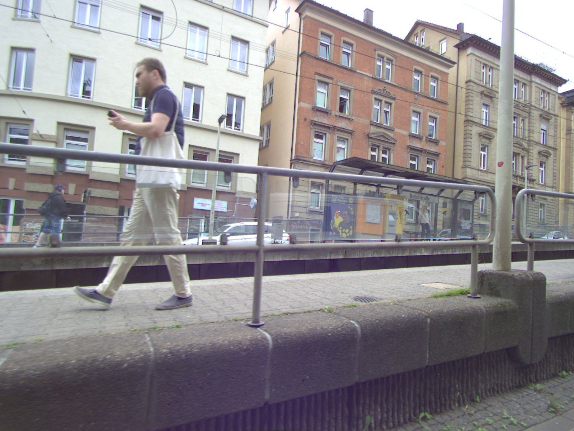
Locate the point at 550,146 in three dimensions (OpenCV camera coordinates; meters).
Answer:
(28.27, -7.08, 38.64)

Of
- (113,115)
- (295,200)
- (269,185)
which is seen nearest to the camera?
(113,115)

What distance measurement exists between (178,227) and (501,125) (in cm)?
291

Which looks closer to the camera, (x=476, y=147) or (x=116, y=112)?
(x=116, y=112)

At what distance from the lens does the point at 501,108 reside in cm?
323

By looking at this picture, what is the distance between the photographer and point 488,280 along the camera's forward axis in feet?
9.95

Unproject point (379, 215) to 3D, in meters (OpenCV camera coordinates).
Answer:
(3.80, 0.00, 14.66)

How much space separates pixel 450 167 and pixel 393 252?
2351cm

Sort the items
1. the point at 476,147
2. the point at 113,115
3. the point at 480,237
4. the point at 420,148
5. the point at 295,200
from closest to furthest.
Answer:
the point at 113,115
the point at 480,237
the point at 295,200
the point at 420,148
the point at 476,147

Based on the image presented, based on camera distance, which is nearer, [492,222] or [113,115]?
[113,115]

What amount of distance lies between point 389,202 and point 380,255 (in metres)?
2.40

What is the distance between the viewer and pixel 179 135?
2.48m

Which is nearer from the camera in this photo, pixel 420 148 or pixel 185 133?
pixel 185 133

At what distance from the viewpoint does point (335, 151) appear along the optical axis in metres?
25.5

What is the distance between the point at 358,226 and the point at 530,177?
3208 centimetres

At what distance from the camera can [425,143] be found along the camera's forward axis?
29.5 meters

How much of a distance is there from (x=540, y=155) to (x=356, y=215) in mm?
33911

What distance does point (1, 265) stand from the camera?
24.9 ft

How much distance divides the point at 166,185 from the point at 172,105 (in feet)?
1.69

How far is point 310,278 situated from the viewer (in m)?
10.5

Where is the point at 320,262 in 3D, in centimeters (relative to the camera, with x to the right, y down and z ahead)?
(115, 159, 1235)

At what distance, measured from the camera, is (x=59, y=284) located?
342 inches

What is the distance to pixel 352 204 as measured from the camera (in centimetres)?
1442
